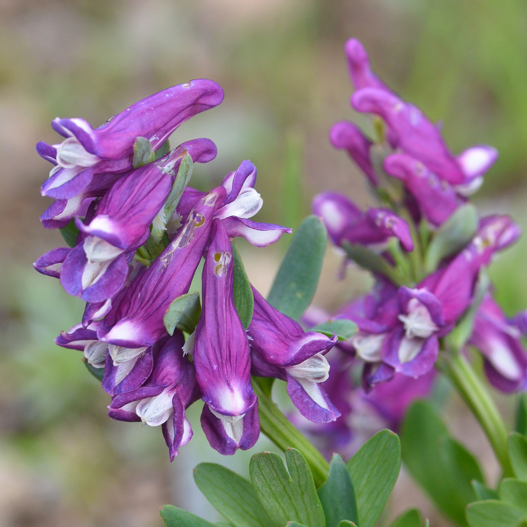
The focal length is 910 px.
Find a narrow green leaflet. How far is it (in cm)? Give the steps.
Position in the image: (300, 269)
Endpoints: (284, 314), (317, 217)
Size in pixels = √((317 − 284)² + (314 − 217)²) = 102 px
Physical size ≈ 1.1 cm
Depth = focal length × physical size / size in pixels = 910 × 1.1 / 102 = 9.8 cm
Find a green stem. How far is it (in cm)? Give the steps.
Position in the image: (478, 405)
Endpoints: (450, 352), (513, 474)
Size in pixels = √((513 − 450)² + (474 − 352)²) = 137 px
Physical size ≈ 1.5 cm
Depth = focal length × physical size / size in pixels = 910 × 1.5 / 137 = 10.0 cm
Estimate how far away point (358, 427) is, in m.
0.126
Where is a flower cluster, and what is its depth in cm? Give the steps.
Position in the image: (161, 271)
Endpoints: (103, 126), (247, 448)
Size in pixels = √((247 − 103)² + (448 − 126)²) = 353 px
Physical size ≈ 3.0 cm
Depth = focal length × physical size / size in pixels = 910 × 3.0 / 353 = 7.7 cm
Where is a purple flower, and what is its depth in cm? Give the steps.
Position in the image: (224, 355)
Endpoints: (212, 222), (232, 453)
Size in pixels = √((232 − 212)² + (453 − 222)²) = 232 px
Physical size ≈ 2.0 cm
Depth = focal length × physical size / size in pixels = 910 × 2.0 / 232 = 7.8 cm
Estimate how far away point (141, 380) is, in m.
0.078
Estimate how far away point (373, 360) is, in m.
0.096
